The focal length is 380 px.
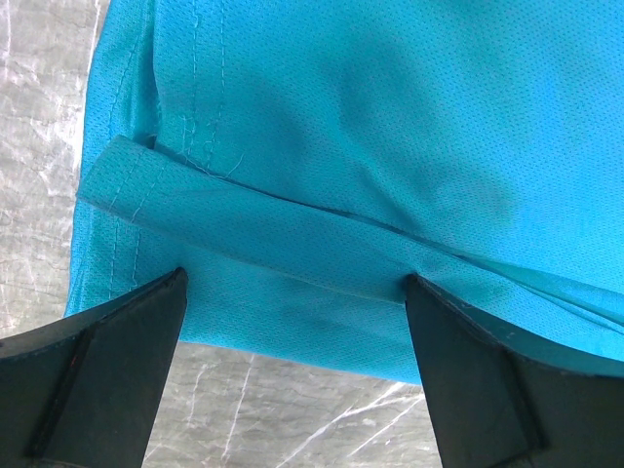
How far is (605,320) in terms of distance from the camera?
0.171 meters

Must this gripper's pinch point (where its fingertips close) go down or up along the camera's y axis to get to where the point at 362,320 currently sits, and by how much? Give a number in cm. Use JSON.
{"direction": "down", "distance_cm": 1.8}

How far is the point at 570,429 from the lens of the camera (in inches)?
2.27

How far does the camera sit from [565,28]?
121 millimetres

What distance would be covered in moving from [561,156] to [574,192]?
0.058 feet

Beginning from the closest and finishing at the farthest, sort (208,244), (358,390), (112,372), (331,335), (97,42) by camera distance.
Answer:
1. (112,372)
2. (97,42)
3. (208,244)
4. (331,335)
5. (358,390)

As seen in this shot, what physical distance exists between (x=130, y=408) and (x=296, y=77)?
11.0 centimetres

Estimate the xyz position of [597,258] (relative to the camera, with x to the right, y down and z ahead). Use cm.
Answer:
(12.3, 1.0, 16.1)

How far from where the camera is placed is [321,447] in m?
0.217

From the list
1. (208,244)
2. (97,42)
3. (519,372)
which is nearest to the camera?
(519,372)

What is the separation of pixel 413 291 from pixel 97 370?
101mm

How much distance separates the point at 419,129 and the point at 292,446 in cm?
18.2

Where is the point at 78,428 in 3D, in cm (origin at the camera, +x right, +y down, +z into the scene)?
(-5.0, 4.1, 8.1)

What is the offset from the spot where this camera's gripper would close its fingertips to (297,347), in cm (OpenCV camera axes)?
(0.0, 3.1, 1.7)

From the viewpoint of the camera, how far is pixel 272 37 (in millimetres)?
118

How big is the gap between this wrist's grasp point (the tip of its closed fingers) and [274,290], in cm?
1.2

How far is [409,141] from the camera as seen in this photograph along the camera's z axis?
13.4cm

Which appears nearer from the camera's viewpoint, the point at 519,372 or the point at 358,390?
the point at 519,372

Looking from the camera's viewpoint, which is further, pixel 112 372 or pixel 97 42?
pixel 97 42

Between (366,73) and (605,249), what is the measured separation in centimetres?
12.7

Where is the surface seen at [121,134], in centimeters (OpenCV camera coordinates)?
(-6.3, -3.4, 12.6)

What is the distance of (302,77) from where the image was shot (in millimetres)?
124

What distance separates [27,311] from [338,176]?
138 millimetres

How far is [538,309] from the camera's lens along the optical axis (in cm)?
16.4

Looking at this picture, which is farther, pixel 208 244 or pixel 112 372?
pixel 208 244

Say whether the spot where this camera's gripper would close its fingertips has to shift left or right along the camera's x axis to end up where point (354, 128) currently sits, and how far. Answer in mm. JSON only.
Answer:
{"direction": "right", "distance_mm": 21}

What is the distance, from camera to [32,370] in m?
0.068
